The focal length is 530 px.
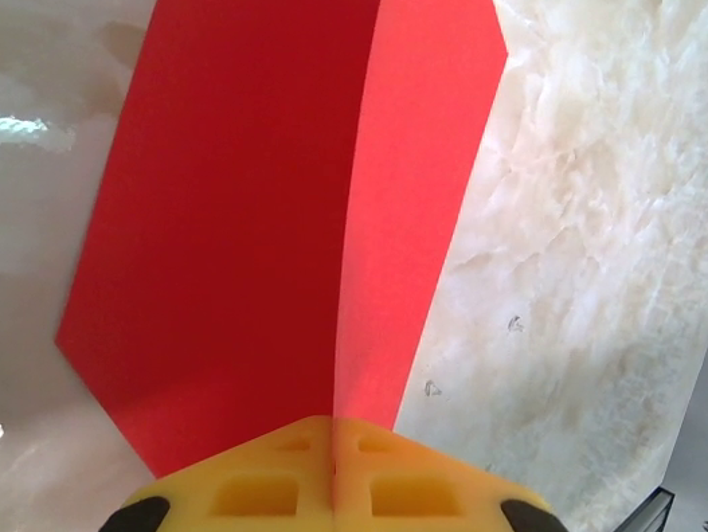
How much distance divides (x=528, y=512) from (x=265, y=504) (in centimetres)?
3.4

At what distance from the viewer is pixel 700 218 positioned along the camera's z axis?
38.6 cm

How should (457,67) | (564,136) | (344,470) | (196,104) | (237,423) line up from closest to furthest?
(344,470)
(196,104)
(237,423)
(457,67)
(564,136)

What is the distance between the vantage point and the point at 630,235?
0.949ft

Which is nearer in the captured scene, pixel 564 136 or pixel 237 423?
pixel 237 423

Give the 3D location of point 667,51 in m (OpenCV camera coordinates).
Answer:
(0.150, -0.103, 0.255)

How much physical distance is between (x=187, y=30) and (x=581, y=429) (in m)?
0.315

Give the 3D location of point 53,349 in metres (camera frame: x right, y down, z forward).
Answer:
(-0.054, 0.015, 0.093)

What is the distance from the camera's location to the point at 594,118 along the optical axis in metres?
0.219

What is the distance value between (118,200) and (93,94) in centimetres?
1.8

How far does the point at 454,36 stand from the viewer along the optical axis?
139 mm

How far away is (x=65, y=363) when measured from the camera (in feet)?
0.311

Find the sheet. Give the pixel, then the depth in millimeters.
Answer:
(233, 192), 105 millimeters

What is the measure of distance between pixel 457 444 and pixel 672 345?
0.306 meters

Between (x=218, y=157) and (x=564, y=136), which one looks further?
(x=564, y=136)

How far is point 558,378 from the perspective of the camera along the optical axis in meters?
0.272

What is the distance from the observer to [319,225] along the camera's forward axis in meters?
0.118

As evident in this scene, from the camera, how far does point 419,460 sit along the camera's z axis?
0.245 feet
